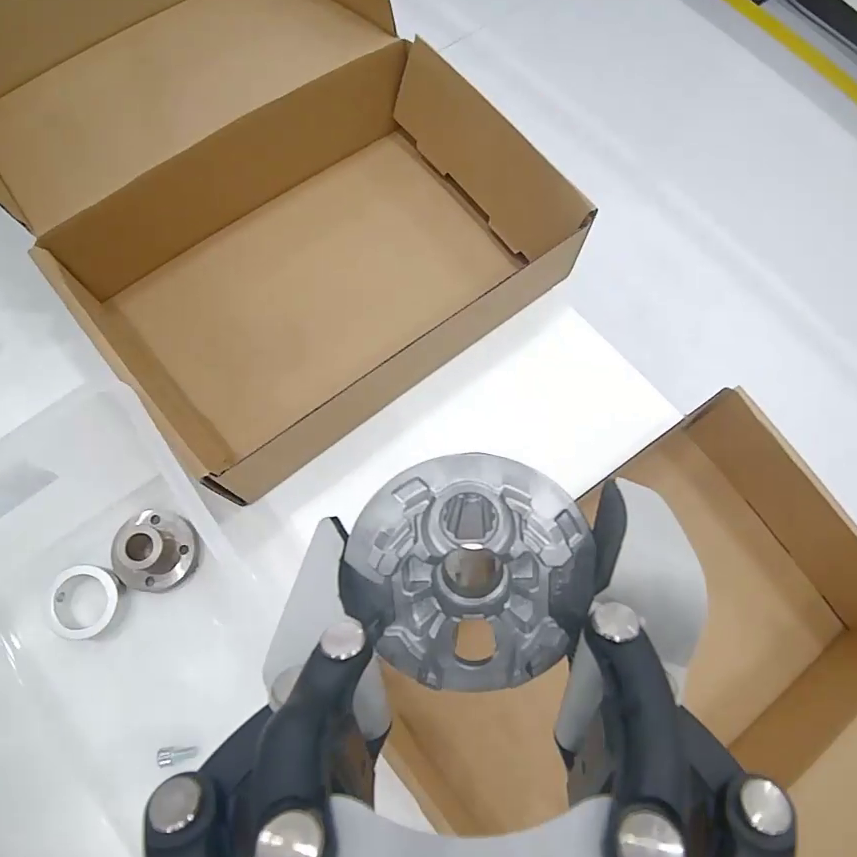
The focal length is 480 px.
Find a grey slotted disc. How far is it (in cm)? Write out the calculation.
Position in the image: (467, 610)
Opposite edges: (426, 685), (509, 460)
Apparent size = sqrt((509 - 426)**2 + (685 - 460)**2) = 240 px
Actual size ~ 5.5 cm
Distance = focal length * actual size / apparent size = 480 * 5.5 / 240 = 11.0 cm
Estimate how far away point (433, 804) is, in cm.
22.4
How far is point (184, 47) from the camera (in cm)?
36.4
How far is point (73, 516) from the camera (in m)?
0.32
